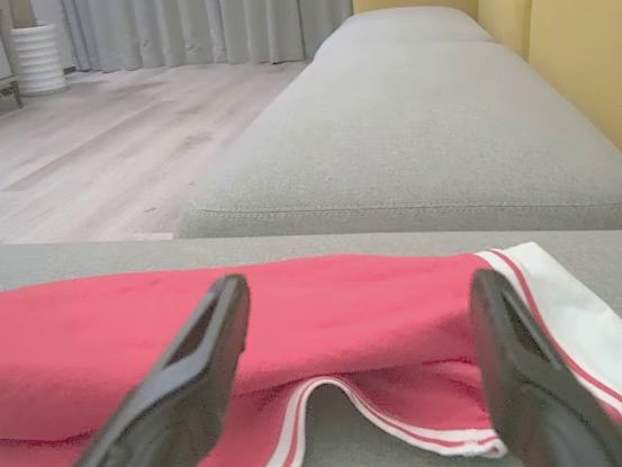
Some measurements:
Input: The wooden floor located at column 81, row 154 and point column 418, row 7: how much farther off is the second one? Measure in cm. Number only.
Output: 46
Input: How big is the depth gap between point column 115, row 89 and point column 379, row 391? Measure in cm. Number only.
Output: 310
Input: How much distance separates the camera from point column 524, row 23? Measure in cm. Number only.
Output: 154
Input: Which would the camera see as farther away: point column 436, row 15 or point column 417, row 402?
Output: point column 436, row 15
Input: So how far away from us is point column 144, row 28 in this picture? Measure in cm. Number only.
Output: 395
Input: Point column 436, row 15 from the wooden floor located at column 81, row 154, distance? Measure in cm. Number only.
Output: 151
